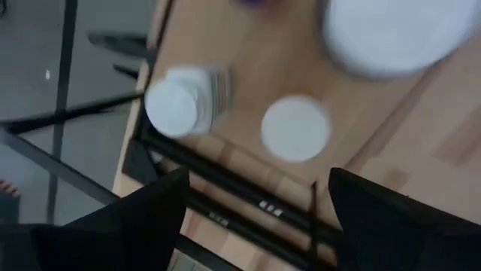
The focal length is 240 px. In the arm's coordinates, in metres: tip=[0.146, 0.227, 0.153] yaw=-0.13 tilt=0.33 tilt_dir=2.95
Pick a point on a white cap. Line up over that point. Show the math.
White cap: at (296, 127)
Going straight down, the gripper lands at: (285, 140)
Error right in the picture ~ 0.007 m
Error up in the picture ~ 0.009 m
Picture right, in the arm's axes = (cos(yaw), sin(yaw)) = (cos(-0.13), sin(-0.13)) = (0.992, -0.130)
Picture up, in the arm's axes = (-sin(yaw), cos(yaw)) = (0.130, 0.992)
Move = error right * picture right + error up * picture up = 0.007 * (0.992, -0.130) + 0.009 * (0.130, 0.992) = (0.008, 0.008) m
Goal = tip + move = (0.146, 0.227) + (0.008, 0.008) = (0.154, 0.235) m
Distance to move = sqrt(0.008**2 + 0.008**2) = 0.011 m
Lined up before moving (within 0.02 m)? 0.011 < 0.02, so yes
